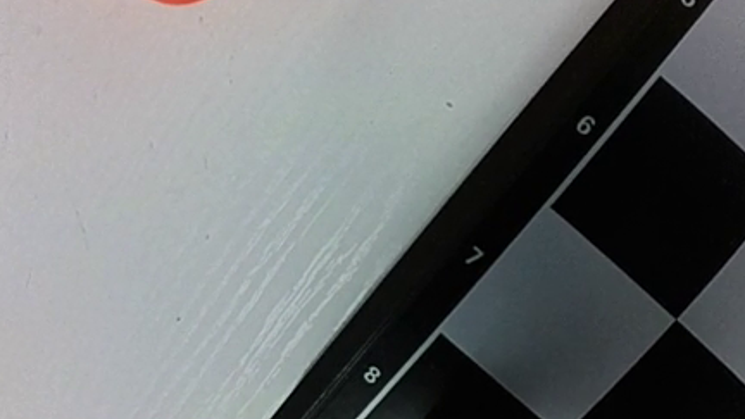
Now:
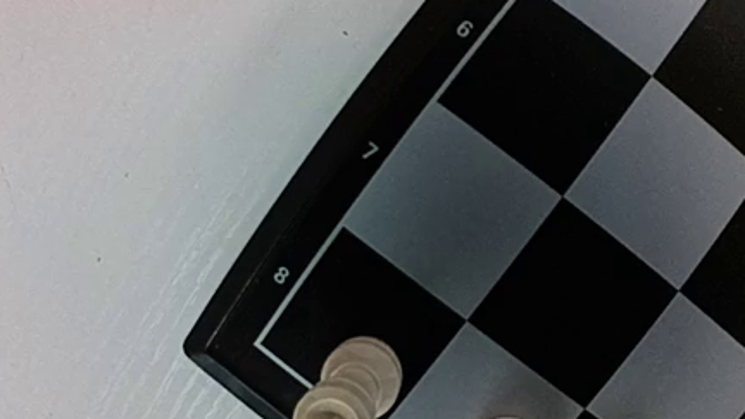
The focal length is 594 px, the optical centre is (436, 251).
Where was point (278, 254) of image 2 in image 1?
[369, 354]
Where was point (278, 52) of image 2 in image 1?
[374, 121]
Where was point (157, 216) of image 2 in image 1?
[241, 284]
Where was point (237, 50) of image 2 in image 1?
[328, 115]
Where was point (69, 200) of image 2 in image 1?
[148, 255]
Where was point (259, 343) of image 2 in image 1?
out of view
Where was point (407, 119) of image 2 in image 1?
[517, 224]
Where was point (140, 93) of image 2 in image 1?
[223, 151]
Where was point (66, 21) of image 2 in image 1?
[142, 62]
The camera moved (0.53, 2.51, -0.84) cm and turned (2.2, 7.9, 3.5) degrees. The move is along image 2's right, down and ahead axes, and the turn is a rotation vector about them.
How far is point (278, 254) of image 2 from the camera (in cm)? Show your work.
Same point in image 1: (369, 354)
Lens distortion: small
With the camera's turn undone = (369, 354) rotated by (-2.2, -7.9, -3.5) degrees = (291, 387)
Shift in y = 387 - 254 = 133 px
Pixels from centre = 387 - 251 = 136 px
Depth = (focal length * move down - pixels from centre * move ahead) / shift = (594 * 2.51 - 136 * (-0.84)) / 133 = (1490.94 - (-114.24)) / 133 = 1605.18 / 133 = 12.1 cm
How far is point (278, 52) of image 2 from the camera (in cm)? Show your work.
Same point in image 1: (374, 121)
Lens distortion: too large to triangulate
Estimated depth: about 13.2 cm
